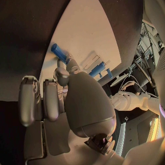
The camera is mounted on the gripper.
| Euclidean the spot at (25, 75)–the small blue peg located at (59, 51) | 11.5 centimeters |
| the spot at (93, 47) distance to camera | 13.7 centimeters |
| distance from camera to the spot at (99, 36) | 11.4 centimeters |
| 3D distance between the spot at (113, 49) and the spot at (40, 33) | 21.0 centimeters |
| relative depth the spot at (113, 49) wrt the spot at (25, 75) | 7.1 centimeters |
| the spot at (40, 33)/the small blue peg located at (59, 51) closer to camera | the spot at (40, 33) |
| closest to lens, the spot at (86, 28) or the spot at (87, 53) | the spot at (86, 28) |
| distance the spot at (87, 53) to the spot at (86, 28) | 5.9 centimeters |
